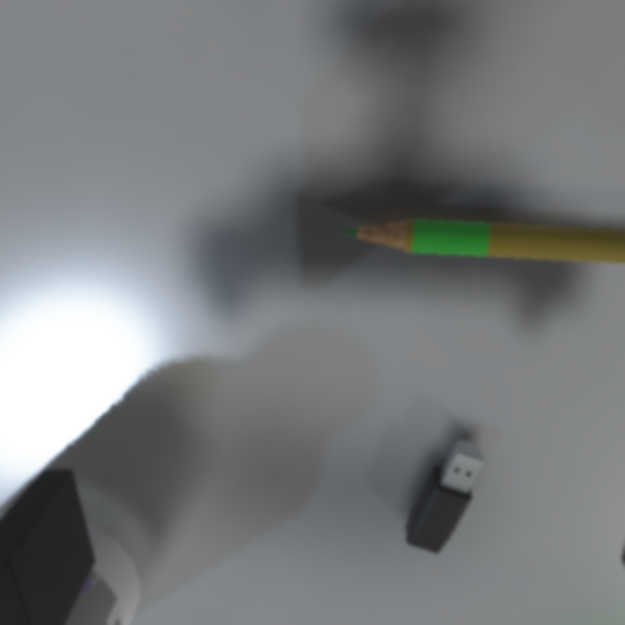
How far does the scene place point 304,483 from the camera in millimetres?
195

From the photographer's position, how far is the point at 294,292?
173 mm

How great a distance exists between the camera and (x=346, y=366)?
179mm

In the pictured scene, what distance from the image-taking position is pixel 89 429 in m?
0.20

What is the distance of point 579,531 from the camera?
19.0 cm

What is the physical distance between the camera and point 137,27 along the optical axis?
156mm
